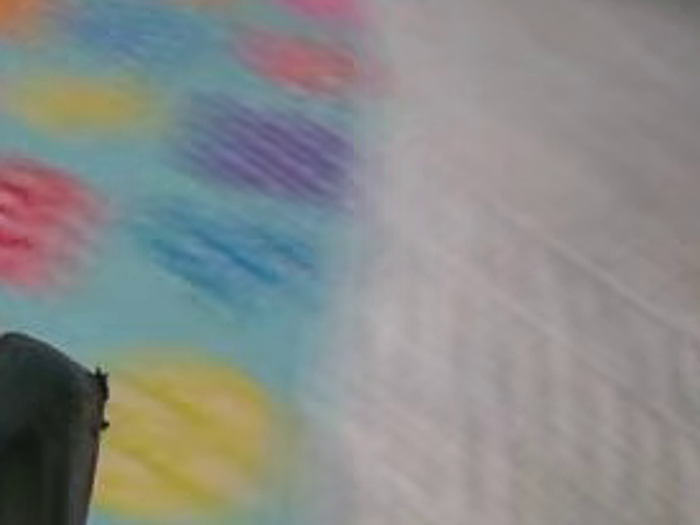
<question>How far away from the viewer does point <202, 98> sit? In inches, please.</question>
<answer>The depth is 34in.</answer>
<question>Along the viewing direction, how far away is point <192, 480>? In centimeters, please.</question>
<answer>The depth is 53cm.</answer>
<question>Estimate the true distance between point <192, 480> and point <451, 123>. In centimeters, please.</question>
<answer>About 48cm.</answer>
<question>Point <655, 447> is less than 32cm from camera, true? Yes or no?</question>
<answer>no</answer>
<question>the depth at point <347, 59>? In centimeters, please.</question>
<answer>Maybe 98cm.</answer>
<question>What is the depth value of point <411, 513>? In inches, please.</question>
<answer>Its depth is about 21in.</answer>
